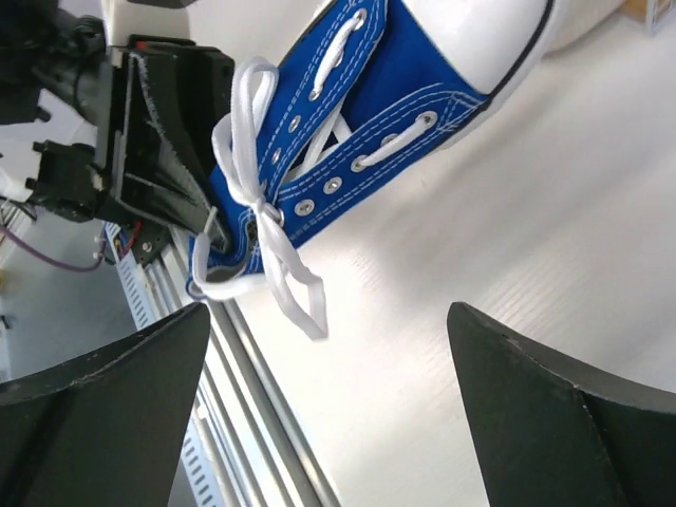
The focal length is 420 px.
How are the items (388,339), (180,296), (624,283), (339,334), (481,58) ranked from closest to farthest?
(481,58) → (624,283) → (388,339) → (339,334) → (180,296)

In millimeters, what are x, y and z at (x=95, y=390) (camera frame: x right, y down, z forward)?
(-46, 25, 78)

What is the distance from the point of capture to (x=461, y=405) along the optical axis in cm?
32.2

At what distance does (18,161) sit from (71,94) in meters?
0.27

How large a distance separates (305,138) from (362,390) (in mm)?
257

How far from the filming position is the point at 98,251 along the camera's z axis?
2.178 feet

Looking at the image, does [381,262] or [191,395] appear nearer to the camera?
[191,395]

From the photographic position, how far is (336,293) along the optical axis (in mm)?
406

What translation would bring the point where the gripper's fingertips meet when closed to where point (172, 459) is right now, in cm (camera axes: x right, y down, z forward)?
(-4.3, 3.7, -3.3)

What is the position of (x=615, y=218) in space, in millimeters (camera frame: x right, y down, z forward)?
(197, -28, 292)

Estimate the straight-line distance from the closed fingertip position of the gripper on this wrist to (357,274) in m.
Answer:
0.25

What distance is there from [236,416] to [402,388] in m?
0.20

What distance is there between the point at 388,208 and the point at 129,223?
411 millimetres

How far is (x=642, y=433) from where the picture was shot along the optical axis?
0.06 m

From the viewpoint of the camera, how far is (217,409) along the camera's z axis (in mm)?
458

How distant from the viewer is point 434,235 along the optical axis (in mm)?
363

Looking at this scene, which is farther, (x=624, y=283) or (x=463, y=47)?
(x=624, y=283)

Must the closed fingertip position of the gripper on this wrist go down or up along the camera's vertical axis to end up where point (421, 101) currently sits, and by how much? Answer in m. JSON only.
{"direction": "up", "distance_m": 0.083}

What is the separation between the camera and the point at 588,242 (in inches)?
11.71

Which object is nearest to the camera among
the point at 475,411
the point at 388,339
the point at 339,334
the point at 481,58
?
the point at 475,411

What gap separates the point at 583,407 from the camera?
7.0 centimetres

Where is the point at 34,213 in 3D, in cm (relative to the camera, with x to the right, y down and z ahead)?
(-61.6, -8.8, 83.0)

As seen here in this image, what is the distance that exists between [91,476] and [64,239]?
802 millimetres

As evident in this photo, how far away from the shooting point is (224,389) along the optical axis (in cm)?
45.8

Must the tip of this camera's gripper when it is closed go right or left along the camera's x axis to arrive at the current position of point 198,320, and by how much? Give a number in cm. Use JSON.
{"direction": "left", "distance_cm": 4.2}

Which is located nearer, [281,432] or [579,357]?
[579,357]

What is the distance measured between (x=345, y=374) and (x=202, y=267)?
20.4 centimetres
